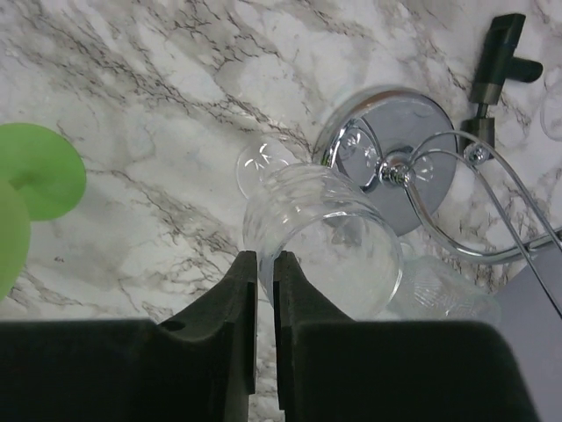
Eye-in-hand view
From the viewpoint of this shot, is the spot at (30, 135) under 11 cm away? Answer yes or no.
Answer: No.
From the viewpoint of this shot, is the spot at (99, 328) under 2.2 cm away? Answer yes or no.
Answer: No.
From the viewpoint of this shot, is the spot at (114, 37) under 50 cm away? Answer yes or no.
Answer: Yes.
From the viewpoint of this shot, is the spot at (147, 343) under 6 cm away? Answer yes or no.
Answer: Yes.
From the viewpoint of this shot, is the spot at (118, 207) under 20 cm away? Answer yes or no.
Answer: No.
